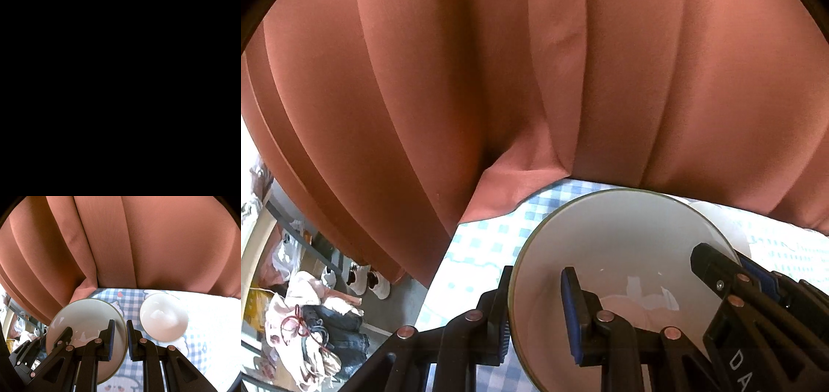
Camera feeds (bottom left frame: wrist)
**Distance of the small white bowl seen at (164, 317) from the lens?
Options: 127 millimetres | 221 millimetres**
221 millimetres

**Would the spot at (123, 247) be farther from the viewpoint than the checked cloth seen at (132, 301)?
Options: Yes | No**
No

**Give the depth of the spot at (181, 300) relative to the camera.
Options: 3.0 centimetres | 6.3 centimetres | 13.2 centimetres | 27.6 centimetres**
27.6 centimetres

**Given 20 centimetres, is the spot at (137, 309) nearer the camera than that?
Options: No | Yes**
No

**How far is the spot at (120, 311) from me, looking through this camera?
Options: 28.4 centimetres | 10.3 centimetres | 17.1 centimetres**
28.4 centimetres

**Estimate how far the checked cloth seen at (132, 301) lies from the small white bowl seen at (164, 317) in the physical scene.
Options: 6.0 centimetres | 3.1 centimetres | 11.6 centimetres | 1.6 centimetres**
11.6 centimetres

